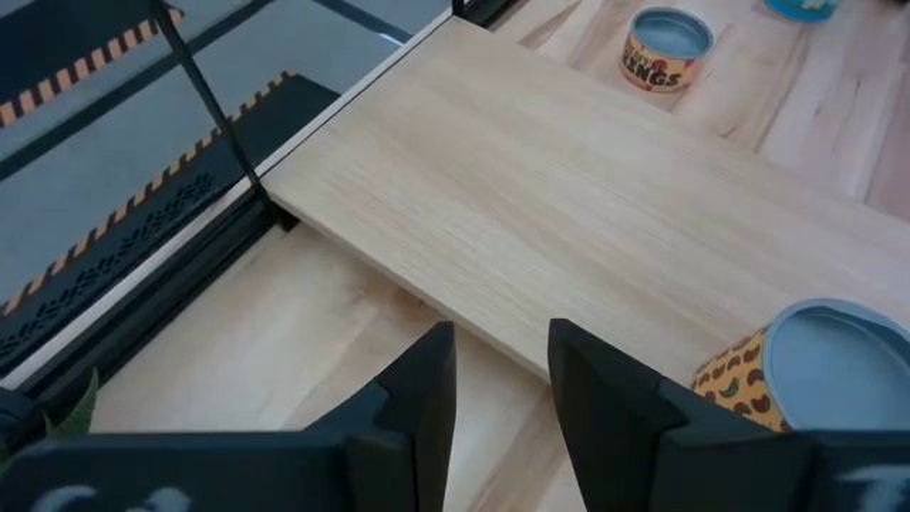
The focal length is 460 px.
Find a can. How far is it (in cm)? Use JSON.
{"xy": [671, 37], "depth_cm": 37.1}
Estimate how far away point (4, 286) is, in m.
1.216
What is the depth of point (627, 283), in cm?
24.0
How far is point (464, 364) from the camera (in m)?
0.263
